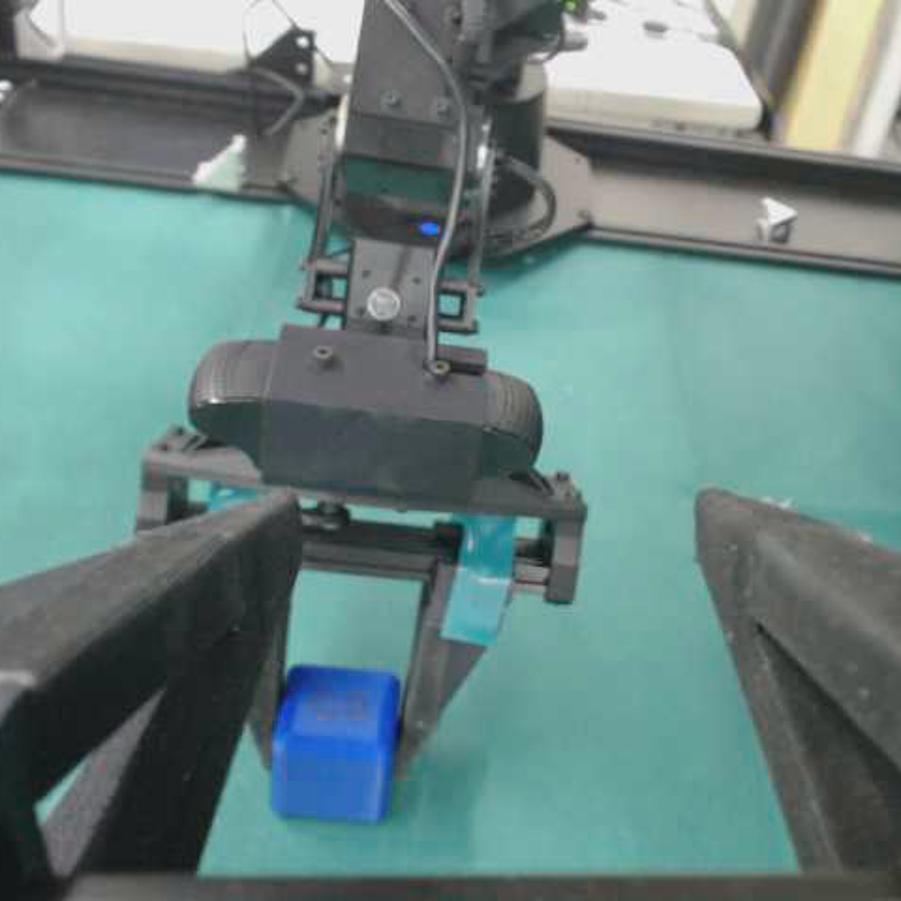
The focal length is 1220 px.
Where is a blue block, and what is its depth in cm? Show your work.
Pixel: (336, 721)
Endpoints: (328, 820), (341, 668)
Span in pixels = √((341 − 328)² + (820 − 668)²) = 153 px
Actual span ≈ 5.2 cm
Depth = focal length × actual span ÷ span in pixels = 1220 × 5.2 ÷ 153 = 41.5 cm
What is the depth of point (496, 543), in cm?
34.4
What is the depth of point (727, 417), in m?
0.640
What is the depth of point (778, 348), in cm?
70.0
